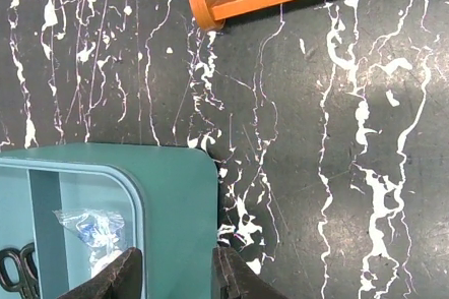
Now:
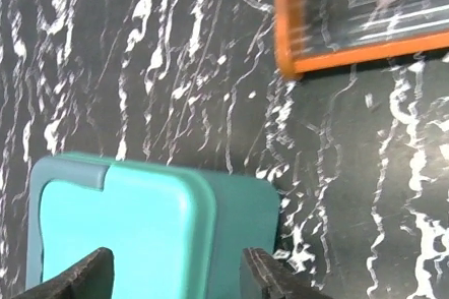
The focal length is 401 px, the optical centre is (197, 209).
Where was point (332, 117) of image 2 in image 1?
[264, 69]
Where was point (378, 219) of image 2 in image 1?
[325, 180]
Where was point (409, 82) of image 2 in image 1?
[347, 20]
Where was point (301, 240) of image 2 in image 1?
[246, 211]
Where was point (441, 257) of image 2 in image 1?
[394, 214]
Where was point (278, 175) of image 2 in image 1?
[212, 141]
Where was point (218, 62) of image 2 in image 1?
[125, 12]
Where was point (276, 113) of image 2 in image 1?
[201, 69]
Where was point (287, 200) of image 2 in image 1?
[226, 169]
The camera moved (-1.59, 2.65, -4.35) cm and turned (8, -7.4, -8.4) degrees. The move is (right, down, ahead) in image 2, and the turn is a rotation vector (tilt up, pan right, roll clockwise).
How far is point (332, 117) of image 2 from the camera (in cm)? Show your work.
Same point in image 1: (264, 69)
Lens distortion: small
Without the rotation = (264, 69) rotated by (-8, 7.4, 8.4) degrees = (331, 140)
Parallax in y = 140 - 117 = 23 px
Pixels from centre = 140 - 209 = -69 px
Depth = (focal length × move down - pixels from centre × move ahead) / parallax = (401 × 2.65 - (-69) × (-4.35)) / 23 = (1062.65 - 300.15) / 23 = 762.5 / 23 = 33.2 cm
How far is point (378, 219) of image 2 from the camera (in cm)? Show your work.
Same point in image 1: (325, 180)
Lens distortion: small
Without the rotation = (325, 180) rotated by (-8, 7.4, 8.4) degrees = (384, 260)
Parallax in y = 260 - 219 = 41 px
Pixels from centre = 260 - 209 = 51 px
Depth = (focal length × move down - pixels from centre × move ahead) / parallax = (401 × 2.65 - 51 × (-4.35)) / 41 = (1062.65 - (-221.85)) / 41 = 1284.5 / 41 = 31.3 cm
